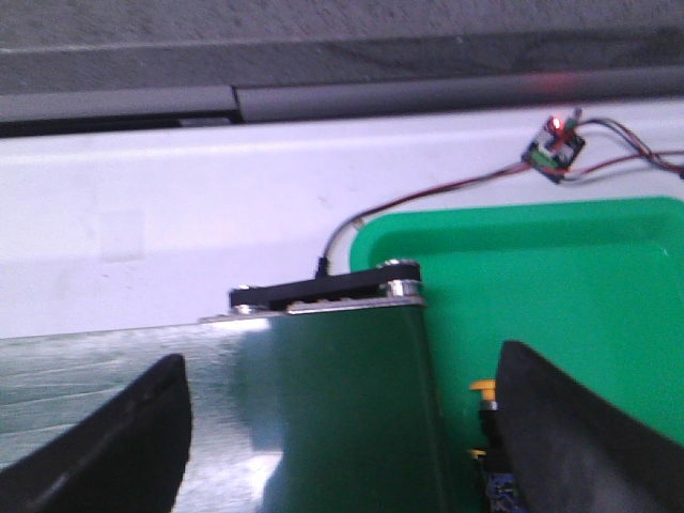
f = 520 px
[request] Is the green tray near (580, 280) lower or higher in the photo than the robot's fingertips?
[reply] The green tray near (580, 280) is higher in the photo.
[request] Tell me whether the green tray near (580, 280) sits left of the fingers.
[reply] no
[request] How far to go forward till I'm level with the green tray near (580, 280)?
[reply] Looks like 246 mm.
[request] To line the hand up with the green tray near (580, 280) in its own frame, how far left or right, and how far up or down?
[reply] It's 167 mm to the right and 85 mm down.
